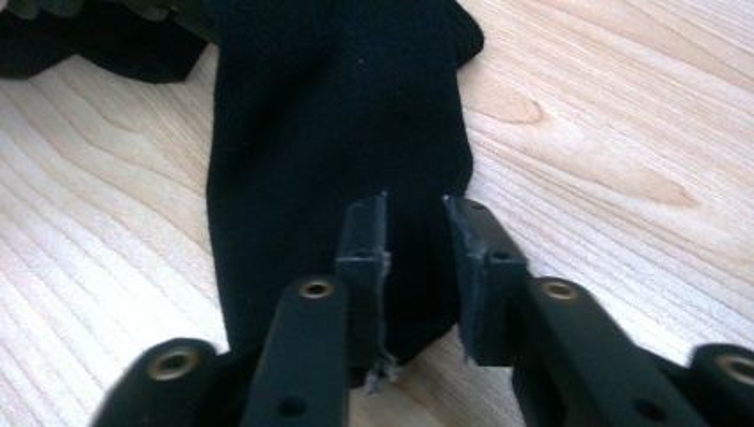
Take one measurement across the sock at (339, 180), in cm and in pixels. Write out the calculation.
Real span ≈ 7.1 cm
Edge pixels: (208, 180), (468, 180)
Apparent span = 468 − 208 = 260 px
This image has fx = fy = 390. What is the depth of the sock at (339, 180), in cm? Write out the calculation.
Depth = focal length × real span / apparent span = 390 × 7.1 / 260 = 10.7 cm
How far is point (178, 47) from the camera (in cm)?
14.0
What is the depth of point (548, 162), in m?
0.123
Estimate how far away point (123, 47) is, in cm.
13.6
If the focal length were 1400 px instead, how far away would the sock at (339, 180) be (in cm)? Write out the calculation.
Depth = focal length × real span / apparent span = 1400 × 7.1 / 260 = 38.2 cm
